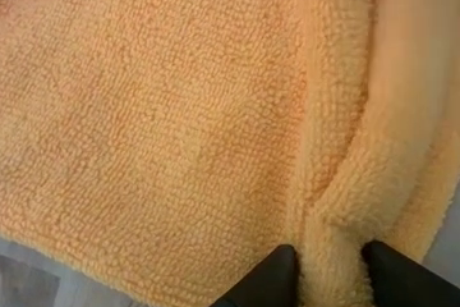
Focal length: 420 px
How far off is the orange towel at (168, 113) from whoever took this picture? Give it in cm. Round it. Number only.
12
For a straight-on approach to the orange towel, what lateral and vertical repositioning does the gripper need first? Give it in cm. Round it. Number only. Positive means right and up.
[-5, 4]
